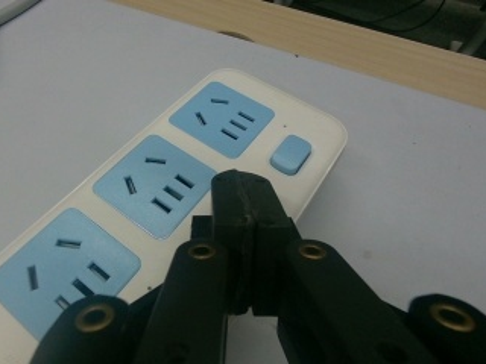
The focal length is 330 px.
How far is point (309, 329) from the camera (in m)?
0.062
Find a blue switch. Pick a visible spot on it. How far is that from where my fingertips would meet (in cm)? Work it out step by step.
Where the fingertips would meet: at (235, 200), depth ≈ 11.2 cm
Blue switch: at (289, 155), depth ≈ 12.8 cm
Ahead = object depth − fingertip depth = 12.8 − 11.2 = 1.6 cm
Right of the fingertips ≈ 2.2 cm
Down from the fingertips ≈ -1.7 cm
Distance = √(ahead² + right² + down²) = √(1.6² + 2.2² + (-1.7)²) = 3.2 cm
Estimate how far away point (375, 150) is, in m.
0.172
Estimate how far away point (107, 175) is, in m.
0.121
